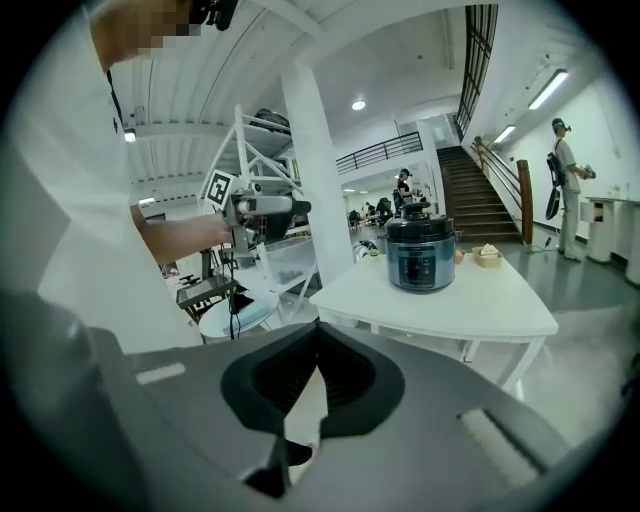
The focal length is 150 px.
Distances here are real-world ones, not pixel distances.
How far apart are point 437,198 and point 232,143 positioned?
3.033m

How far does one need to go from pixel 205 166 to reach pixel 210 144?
0.956 meters

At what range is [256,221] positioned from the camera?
0.913 ft

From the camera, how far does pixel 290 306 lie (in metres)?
1.656

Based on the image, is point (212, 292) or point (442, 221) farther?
point (212, 292)

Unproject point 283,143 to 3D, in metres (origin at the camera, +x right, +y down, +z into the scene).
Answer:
(-0.359, -1.044, 1.262)

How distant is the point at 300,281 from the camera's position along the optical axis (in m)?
1.272

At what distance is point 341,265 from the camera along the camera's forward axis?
4.112 feet

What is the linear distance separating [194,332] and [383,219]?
620.8 centimetres

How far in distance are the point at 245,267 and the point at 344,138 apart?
702.7cm

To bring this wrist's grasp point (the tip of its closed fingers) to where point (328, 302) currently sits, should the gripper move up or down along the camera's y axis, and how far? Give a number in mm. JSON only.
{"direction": "down", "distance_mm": 142}

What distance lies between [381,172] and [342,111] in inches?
128.61

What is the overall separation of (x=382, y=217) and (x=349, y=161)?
10.424 ft

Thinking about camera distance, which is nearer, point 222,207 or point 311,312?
point 222,207

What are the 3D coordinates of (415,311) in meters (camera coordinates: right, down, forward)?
(0.277, 0.176, 0.382)

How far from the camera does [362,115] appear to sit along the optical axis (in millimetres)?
5026

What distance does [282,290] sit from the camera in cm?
114.7

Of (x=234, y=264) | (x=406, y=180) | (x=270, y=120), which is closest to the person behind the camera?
(x=270, y=120)

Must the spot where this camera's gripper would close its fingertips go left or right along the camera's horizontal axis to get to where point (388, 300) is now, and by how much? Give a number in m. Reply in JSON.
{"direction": "right", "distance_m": 0.236}

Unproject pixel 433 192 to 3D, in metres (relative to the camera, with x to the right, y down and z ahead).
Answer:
(2.165, -1.126, 2.394)

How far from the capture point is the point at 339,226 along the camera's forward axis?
1223 millimetres

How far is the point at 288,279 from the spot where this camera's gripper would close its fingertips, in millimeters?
1195

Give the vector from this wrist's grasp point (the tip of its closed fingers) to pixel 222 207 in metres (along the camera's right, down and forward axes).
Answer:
(-0.168, -0.131, 0.130)

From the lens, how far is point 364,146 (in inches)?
223.96

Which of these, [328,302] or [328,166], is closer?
[328,302]

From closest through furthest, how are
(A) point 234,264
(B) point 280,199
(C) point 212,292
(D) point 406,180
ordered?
(B) point 280,199, (C) point 212,292, (A) point 234,264, (D) point 406,180

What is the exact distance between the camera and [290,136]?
116.2 cm
